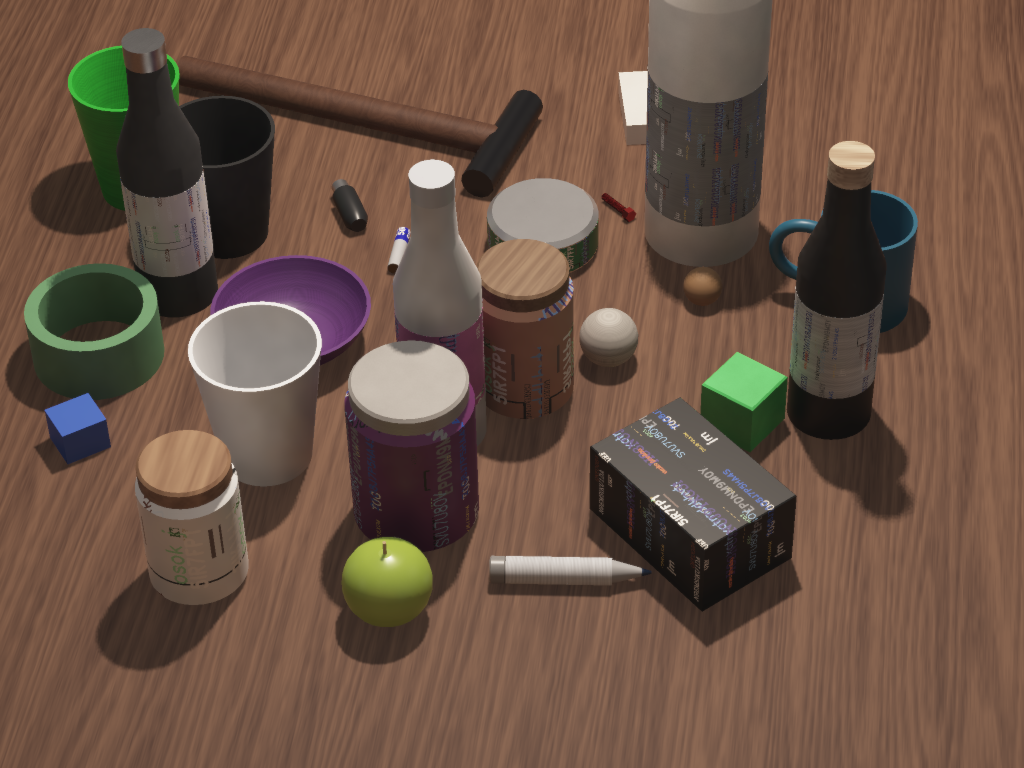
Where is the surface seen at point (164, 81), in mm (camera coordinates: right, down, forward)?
(-243, -212, 1813)

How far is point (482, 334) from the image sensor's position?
177.4cm

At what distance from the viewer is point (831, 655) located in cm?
168.2

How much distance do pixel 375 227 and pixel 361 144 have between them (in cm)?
10.6

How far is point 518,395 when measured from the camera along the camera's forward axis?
5.987ft

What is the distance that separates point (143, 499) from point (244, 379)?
0.17 m

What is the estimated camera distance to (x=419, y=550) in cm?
169.9

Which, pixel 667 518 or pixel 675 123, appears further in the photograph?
pixel 675 123

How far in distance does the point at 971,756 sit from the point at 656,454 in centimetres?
28.9

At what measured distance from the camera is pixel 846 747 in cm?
162.6

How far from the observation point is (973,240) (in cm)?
198.3

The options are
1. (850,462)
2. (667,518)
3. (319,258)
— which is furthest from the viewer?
(319,258)

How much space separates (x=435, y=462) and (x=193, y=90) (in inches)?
22.71

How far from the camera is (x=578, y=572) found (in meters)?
1.72

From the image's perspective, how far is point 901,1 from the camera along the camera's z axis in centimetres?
221.5

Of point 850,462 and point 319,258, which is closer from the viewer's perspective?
point 850,462

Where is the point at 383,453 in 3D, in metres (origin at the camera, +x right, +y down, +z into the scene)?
(-0.084, 0.045, 1.687)
